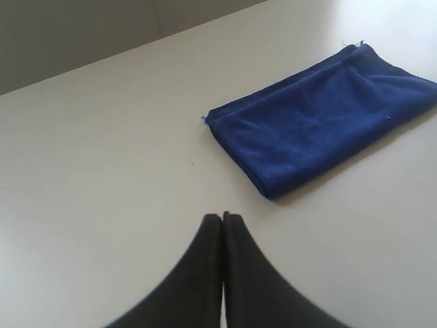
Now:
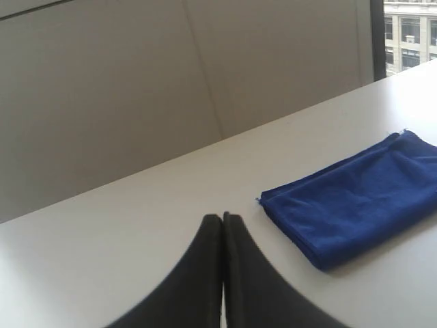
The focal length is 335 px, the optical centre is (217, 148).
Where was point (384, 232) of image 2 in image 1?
[331, 160]
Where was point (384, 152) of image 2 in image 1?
[338, 68]
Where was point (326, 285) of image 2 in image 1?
[272, 215]
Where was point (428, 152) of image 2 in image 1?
[382, 71]
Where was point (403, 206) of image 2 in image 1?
[352, 131]
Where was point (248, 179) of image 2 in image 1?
[193, 92]
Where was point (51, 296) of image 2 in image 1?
out of view
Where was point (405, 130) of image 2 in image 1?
[362, 43]
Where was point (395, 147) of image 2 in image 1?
[350, 62]
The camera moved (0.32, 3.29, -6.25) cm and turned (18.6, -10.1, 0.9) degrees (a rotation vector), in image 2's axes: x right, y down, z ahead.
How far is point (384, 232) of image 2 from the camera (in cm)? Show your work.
Match in image 1: (331, 160)
Lens distortion: small
With the camera's turn undone = (331, 160) rotated by (-18.6, 10.1, -0.9) degrees = (415, 278)
Shift in y = 278 - 232 = 46 px
Pixels from centre = 278 - 148 = 130 px
Depth = (focal length × move down - pixels from centre × move ahead) / shift = (335 × 3.29 - 130 × (-6.25)) / 46 = (1102.15 - (-812.5)) / 46 = 1914.65 / 46 = 41.6 cm
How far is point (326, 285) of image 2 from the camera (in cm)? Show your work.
Match in image 1: (272, 215)
Lens distortion: small
With the camera's turn undone = (272, 215) rotated by (-18.6, 10.1, -0.9) degrees = (350, 347)
Shift in y = 347 - 285 = 62 px
Pixels from centre = 347 - 148 = 199 px
Depth = (focal length × move down - pixels from centre × move ahead) / shift = (335 × 3.29 - 199 × (-6.25)) / 62 = (1102.15 - (-1243.75)) / 62 = 2345.9 / 62 = 37.8 cm
